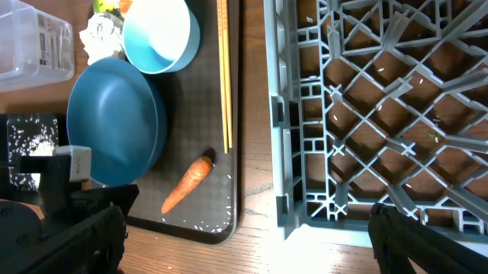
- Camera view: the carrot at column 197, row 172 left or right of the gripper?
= left
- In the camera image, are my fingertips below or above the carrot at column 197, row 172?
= below
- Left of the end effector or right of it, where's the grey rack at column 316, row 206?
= right
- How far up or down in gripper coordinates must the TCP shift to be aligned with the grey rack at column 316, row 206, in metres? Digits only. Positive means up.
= -0.138
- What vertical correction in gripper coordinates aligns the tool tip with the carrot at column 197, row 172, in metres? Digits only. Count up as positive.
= -0.122
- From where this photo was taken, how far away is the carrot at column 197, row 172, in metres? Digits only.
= 0.352
